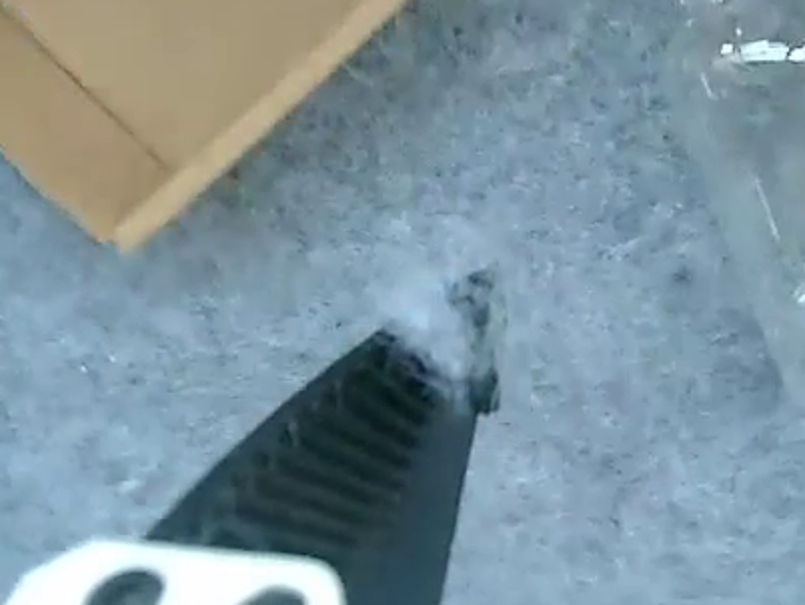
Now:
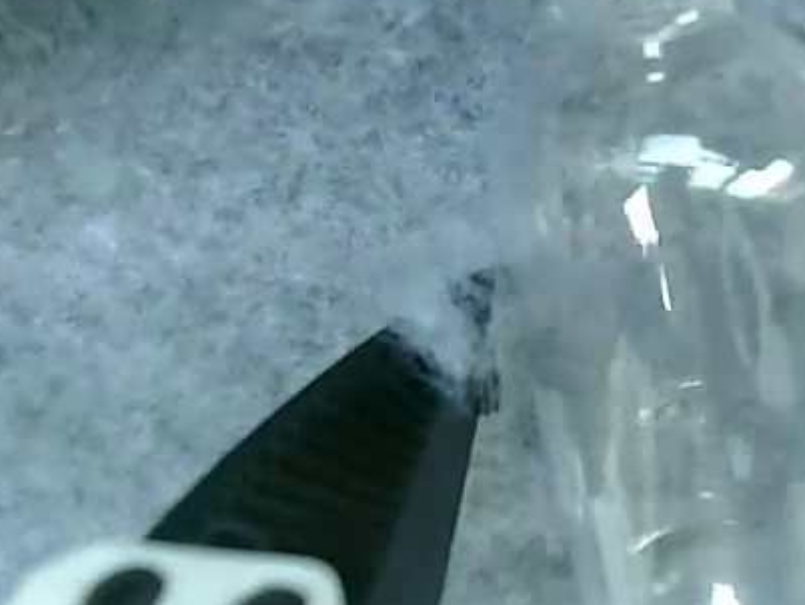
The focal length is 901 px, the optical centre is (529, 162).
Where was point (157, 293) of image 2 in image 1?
[438, 257]
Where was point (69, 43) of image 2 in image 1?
[379, 114]
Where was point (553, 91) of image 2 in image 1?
[646, 77]
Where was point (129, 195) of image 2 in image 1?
[418, 197]
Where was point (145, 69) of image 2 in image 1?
[423, 119]
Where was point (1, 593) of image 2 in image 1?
hidden
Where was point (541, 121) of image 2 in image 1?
[643, 95]
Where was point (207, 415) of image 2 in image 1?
hidden
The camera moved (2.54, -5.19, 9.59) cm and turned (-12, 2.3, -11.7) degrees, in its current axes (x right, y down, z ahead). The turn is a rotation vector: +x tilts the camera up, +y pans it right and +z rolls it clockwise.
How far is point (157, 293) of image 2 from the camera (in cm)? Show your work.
In image 1: (438, 257)
Lens distortion: small
Corrected for the turn = (438, 257) rotated by (12, -2.3, 11.7) degrees = (403, 45)
Disparity in y = 45 − 293 = -248 px
Pixels from centre = 45 − 162 = -117 px
Depth = (focal length × move down − pixels from centre × move ahead) / disparity = (901 × (-5.19) − (-117) × 9.59) / (-248) = (-4676.19 − (-1122.03)) / (-248) = -3554.16 / (-248) = 14.3 cm
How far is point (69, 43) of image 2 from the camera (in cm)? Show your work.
In image 1: (379, 114)
Lens distortion: small
Corrected for the turn = (379, 114) rotated by (12, -2.3, 11.7) degrees = (369, -115)
Disparity in x = 369 − 69 = 300 px
Pixels from centre = 369 − 529 = -160 px
Depth = (focal length × move right − pixels from centre × move ahead) / disparity = (901 × 2.54 − (-160) × 9.59) / 300 = (2288.54 − (-1534.4)) / 300 = 3822.94 / 300 = 12.7 cm
